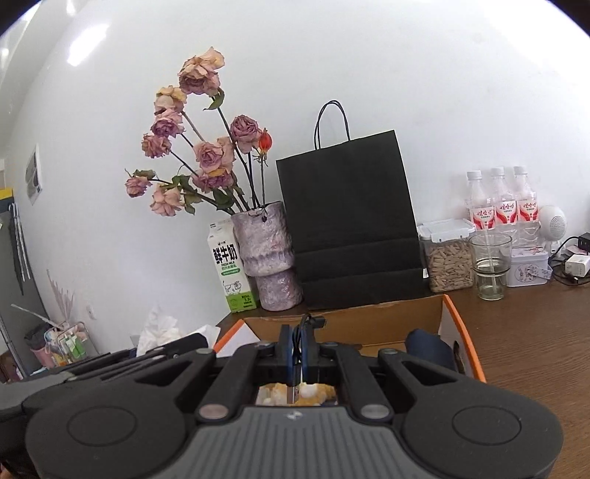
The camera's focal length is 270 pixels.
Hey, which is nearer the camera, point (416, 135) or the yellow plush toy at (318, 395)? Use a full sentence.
In the depth comparison of point (416, 135) and the yellow plush toy at (318, 395), the closer one is the yellow plush toy at (318, 395).

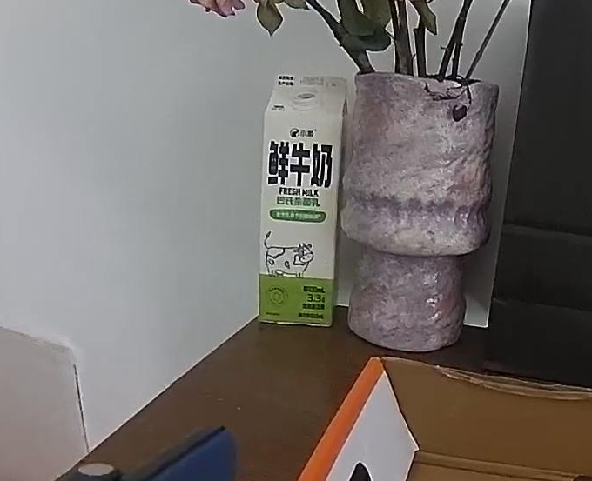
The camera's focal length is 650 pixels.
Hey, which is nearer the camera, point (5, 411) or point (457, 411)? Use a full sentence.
In the depth comparison of point (5, 411) and point (457, 411), the closer one is point (457, 411).

